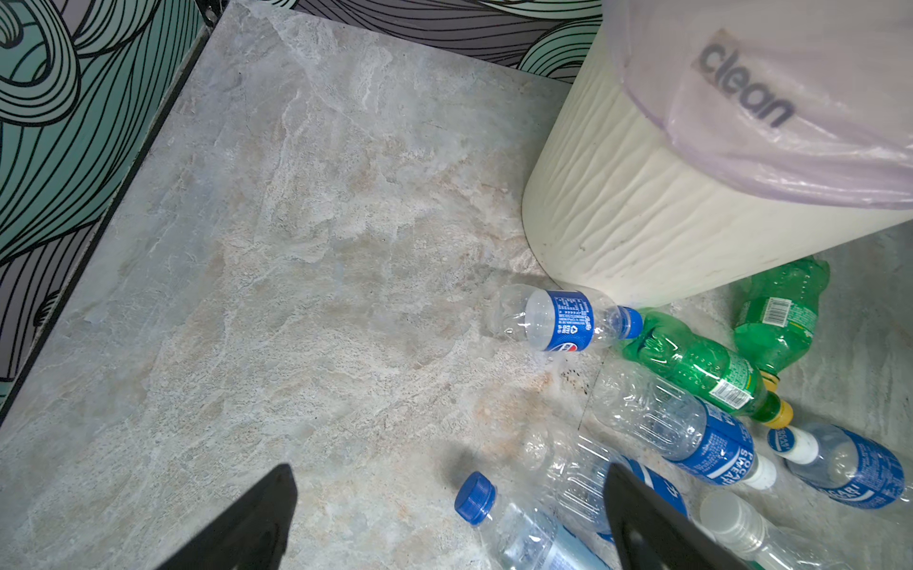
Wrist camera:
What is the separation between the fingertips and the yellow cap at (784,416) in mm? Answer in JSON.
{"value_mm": 397}

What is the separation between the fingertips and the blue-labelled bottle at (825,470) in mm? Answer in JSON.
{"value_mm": 424}

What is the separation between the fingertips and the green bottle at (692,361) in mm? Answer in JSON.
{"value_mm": 313}

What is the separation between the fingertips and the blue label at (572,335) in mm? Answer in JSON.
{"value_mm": 231}

